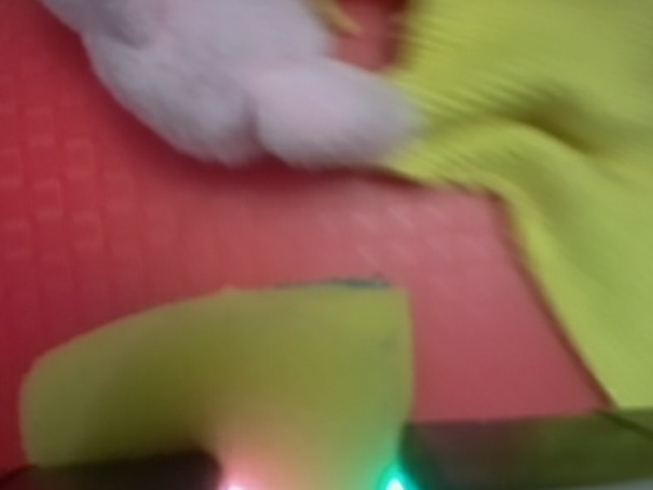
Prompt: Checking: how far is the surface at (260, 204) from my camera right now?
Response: 0.125 m.

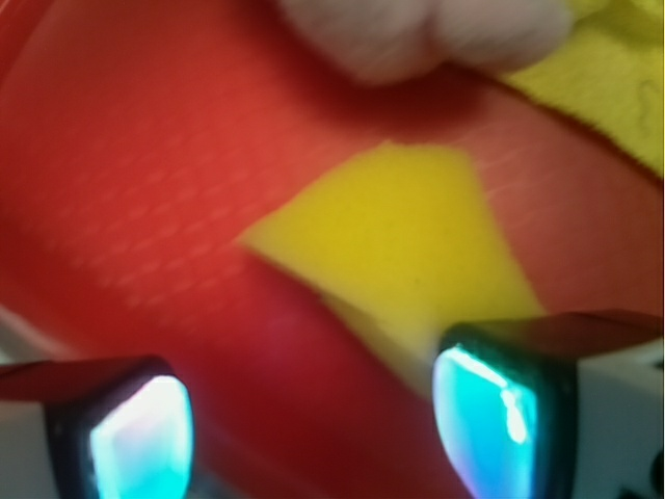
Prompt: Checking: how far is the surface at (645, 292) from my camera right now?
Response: 0.084 m.

